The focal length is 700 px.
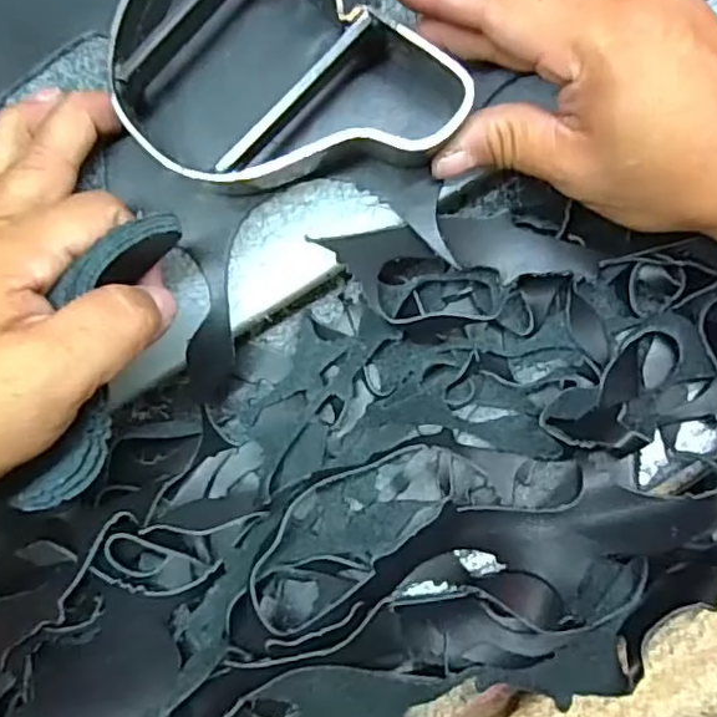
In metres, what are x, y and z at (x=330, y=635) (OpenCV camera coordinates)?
(-0.010, 0.106, 0.274)

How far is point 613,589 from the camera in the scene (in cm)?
28.5

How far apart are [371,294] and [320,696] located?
16.0cm

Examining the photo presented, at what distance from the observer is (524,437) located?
0.30 meters

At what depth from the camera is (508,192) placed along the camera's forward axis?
304mm

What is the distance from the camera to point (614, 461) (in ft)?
0.95

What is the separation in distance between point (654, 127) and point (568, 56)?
3.4 centimetres

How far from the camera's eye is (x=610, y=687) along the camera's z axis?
0.27m

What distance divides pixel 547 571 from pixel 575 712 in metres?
0.05

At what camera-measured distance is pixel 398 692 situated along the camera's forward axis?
0.28 m

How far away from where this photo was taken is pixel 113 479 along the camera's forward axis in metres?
0.31

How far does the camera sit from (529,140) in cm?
24.2

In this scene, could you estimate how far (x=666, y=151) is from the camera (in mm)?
211

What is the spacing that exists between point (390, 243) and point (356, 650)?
16.3cm

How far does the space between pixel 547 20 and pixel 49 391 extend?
0.18 metres

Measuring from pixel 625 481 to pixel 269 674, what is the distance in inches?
6.32

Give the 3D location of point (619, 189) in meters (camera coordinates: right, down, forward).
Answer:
(0.087, -0.056, 0.226)

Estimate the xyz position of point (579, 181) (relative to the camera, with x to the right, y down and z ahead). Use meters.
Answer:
(0.076, -0.061, 0.235)
